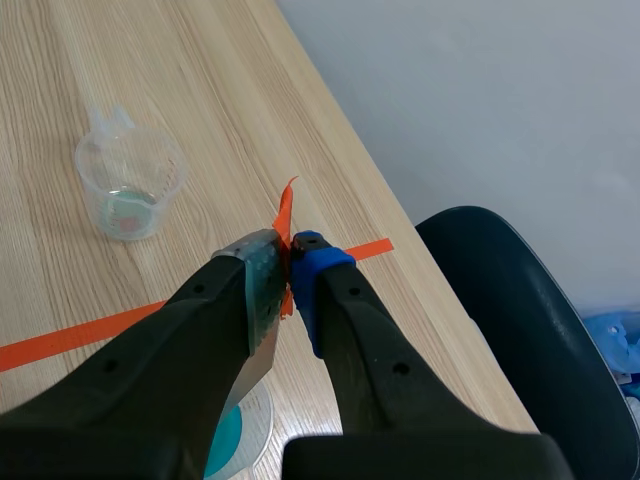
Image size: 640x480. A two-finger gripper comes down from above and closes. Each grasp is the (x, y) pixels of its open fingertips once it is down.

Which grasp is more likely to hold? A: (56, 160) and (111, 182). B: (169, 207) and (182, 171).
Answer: A

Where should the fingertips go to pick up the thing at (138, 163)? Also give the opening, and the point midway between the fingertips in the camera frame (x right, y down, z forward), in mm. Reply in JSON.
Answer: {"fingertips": [[74, 138], [114, 179]], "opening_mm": 58, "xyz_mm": [-221, -75, 370]}

